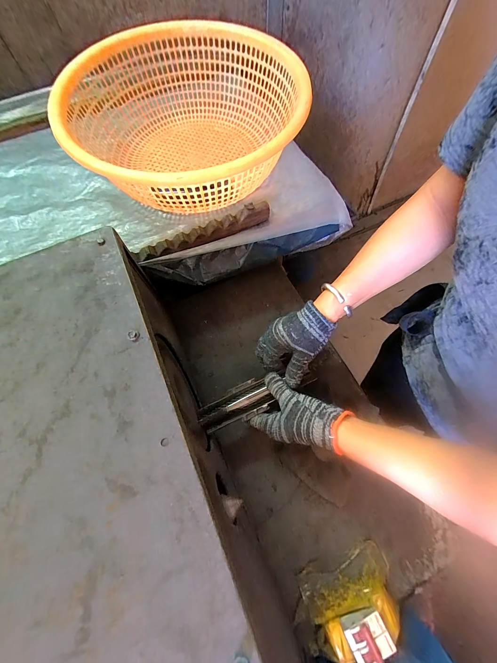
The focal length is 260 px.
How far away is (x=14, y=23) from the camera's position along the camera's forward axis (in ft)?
1.641

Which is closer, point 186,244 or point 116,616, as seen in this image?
point 116,616

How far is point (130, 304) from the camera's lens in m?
0.295

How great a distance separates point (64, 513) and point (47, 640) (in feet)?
0.245

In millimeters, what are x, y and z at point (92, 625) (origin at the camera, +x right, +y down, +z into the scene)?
(-110, 207, 186)

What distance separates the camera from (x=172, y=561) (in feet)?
0.661

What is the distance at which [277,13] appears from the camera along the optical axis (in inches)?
26.65

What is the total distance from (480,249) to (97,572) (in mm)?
391

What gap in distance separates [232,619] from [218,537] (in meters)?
0.048

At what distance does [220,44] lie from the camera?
20.01 inches

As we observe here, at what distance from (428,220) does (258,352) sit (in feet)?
0.951

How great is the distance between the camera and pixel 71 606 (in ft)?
0.625

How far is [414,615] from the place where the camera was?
0.324 metres

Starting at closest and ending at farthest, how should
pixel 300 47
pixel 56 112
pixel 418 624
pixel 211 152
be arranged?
1. pixel 418 624
2. pixel 56 112
3. pixel 211 152
4. pixel 300 47

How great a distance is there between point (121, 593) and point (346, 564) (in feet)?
1.024

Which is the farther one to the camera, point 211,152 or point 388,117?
point 388,117

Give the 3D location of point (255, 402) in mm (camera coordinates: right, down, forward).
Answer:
(11, 107, 394)

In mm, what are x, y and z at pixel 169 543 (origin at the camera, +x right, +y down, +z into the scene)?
(-62, 167, 207)

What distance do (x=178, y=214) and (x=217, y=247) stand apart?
108 millimetres

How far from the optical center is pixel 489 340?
219mm

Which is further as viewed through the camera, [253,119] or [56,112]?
[253,119]

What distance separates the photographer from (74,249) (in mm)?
333

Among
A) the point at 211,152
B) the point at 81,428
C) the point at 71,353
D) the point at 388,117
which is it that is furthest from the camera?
the point at 388,117
